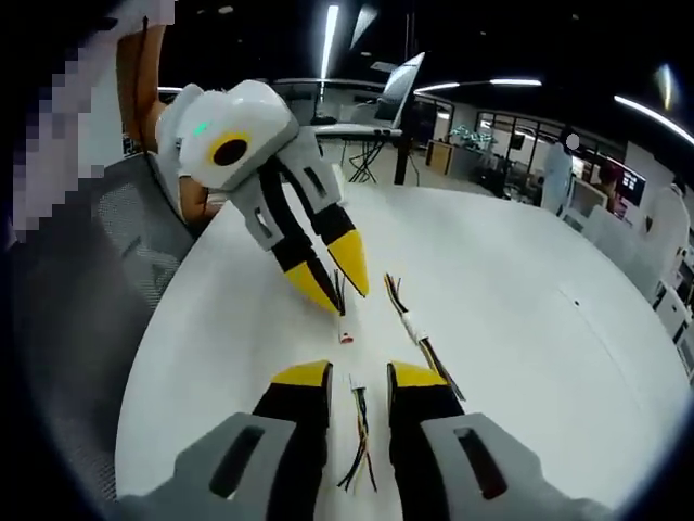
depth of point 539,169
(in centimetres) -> 343.8 centimeters
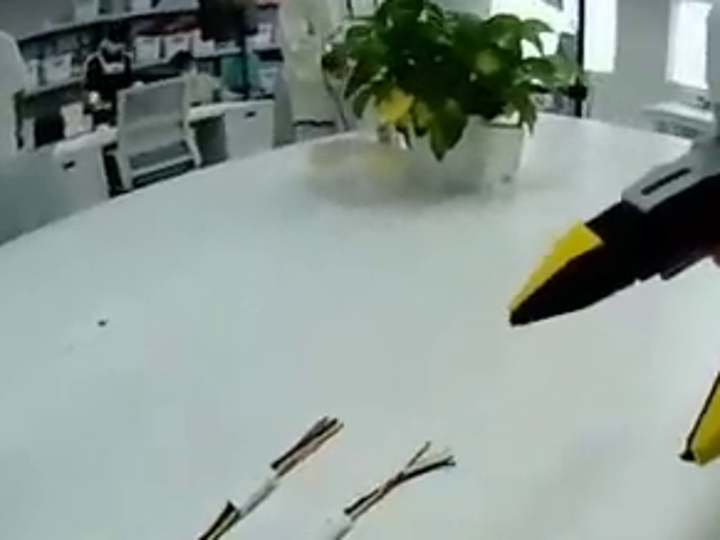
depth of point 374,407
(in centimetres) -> 35.1 centimeters
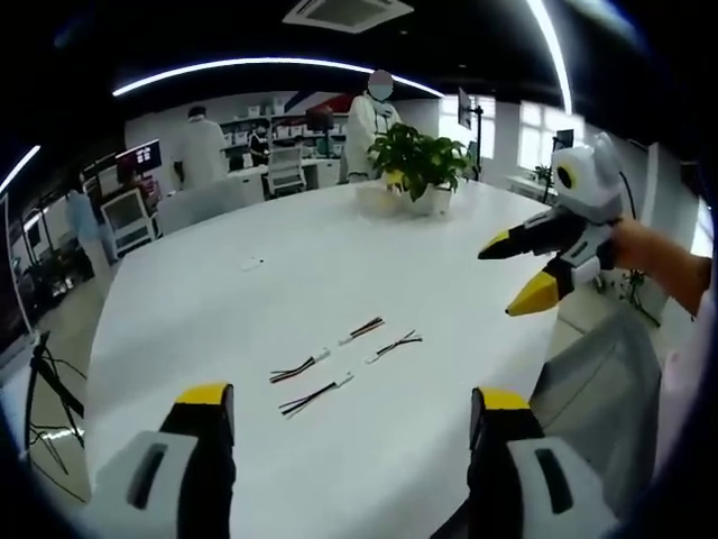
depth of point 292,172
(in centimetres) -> 300.5 centimeters
